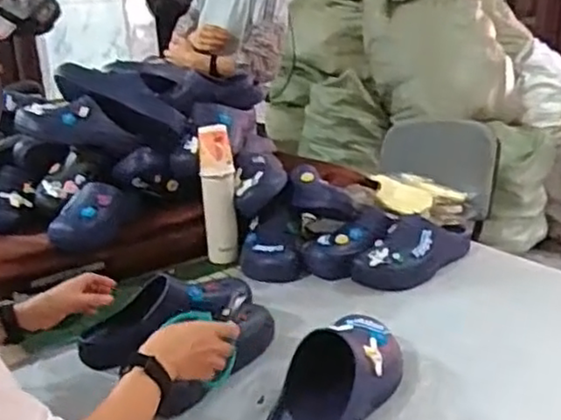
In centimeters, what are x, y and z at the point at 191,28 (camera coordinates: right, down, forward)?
(-28.5, -57.9, 223.5)

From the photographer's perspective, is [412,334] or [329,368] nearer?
[329,368]

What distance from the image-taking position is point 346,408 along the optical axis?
0.860 metres

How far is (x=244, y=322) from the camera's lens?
109.9 cm

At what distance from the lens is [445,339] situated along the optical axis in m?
1.178

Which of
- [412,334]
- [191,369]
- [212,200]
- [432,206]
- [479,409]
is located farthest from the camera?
[432,206]

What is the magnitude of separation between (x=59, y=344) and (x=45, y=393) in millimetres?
179

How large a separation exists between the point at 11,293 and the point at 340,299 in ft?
2.061

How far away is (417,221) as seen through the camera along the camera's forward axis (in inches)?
56.06

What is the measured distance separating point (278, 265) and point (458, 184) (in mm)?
1309

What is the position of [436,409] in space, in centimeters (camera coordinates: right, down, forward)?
(20.9, 26.8, 92.2)

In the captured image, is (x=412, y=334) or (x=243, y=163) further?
(x=243, y=163)

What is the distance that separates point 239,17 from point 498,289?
1.275m

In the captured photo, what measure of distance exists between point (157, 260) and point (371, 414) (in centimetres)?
69.9

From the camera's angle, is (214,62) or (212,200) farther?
(214,62)

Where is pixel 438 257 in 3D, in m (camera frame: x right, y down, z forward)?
(0.315, 0.096, 1.387)

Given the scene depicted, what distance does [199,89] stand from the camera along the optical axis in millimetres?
1621

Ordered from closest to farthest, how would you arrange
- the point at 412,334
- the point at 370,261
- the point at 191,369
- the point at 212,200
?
the point at 191,369 < the point at 412,334 < the point at 370,261 < the point at 212,200

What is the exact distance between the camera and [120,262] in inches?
56.20

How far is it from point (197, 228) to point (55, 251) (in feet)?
1.023

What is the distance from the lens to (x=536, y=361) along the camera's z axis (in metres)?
1.116

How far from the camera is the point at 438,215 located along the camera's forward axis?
220.1 centimetres

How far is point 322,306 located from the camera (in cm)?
125.8
